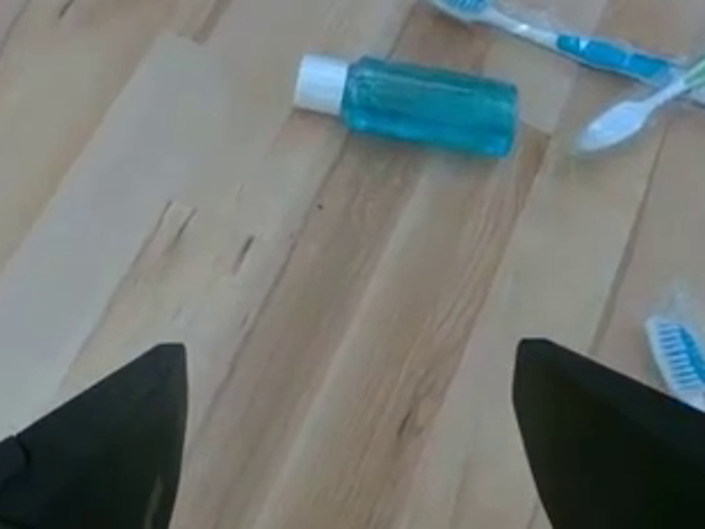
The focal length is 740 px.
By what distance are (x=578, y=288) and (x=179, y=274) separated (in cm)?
15.8

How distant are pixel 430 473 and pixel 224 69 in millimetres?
187

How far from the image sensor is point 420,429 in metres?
0.278

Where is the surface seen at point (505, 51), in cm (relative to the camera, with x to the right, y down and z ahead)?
(6.8, -9.6, 33.4)

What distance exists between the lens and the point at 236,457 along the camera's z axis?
26.8 cm

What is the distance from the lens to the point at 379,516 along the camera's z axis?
0.267m

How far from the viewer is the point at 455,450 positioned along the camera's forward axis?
0.277 m

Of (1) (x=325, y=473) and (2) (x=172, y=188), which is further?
(2) (x=172, y=188)

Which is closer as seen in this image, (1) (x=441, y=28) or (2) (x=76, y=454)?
(2) (x=76, y=454)

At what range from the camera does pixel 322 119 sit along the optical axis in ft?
1.032

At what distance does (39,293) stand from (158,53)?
0.383 feet

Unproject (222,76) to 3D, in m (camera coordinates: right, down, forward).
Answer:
(-0.057, -0.082, 0.316)

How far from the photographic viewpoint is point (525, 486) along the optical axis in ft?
0.902

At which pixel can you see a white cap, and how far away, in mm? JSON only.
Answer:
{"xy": [322, 85], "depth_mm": 300}

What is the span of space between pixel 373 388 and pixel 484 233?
0.079m

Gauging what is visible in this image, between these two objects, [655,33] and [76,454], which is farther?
[655,33]

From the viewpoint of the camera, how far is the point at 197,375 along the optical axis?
276mm

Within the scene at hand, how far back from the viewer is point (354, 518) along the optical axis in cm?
26.6
